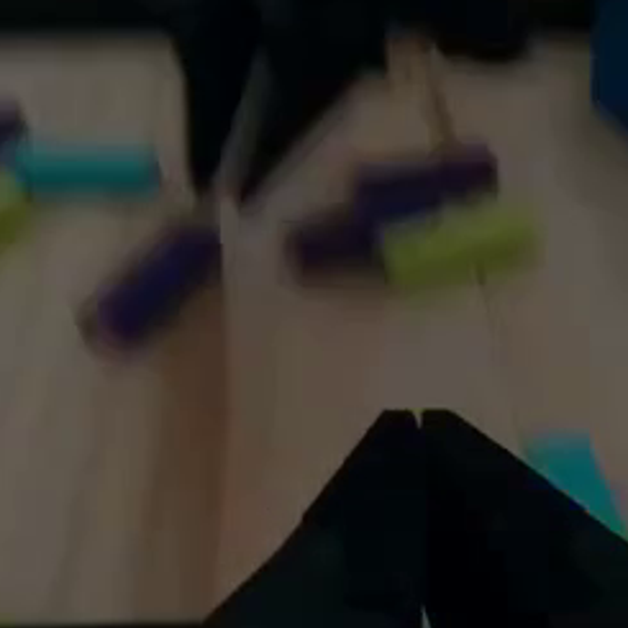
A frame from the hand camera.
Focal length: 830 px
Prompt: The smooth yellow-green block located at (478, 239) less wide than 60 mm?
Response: Yes.

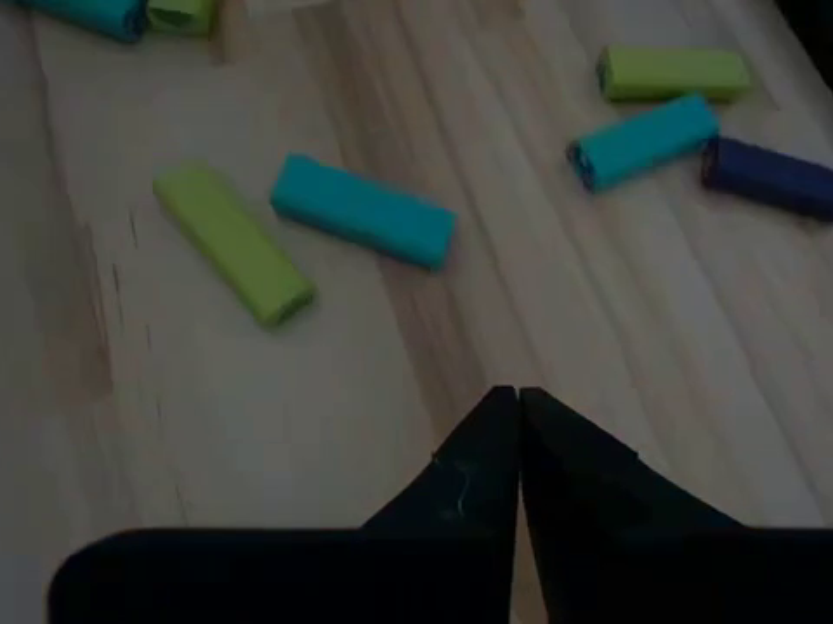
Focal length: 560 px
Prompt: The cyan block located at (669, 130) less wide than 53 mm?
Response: Yes.

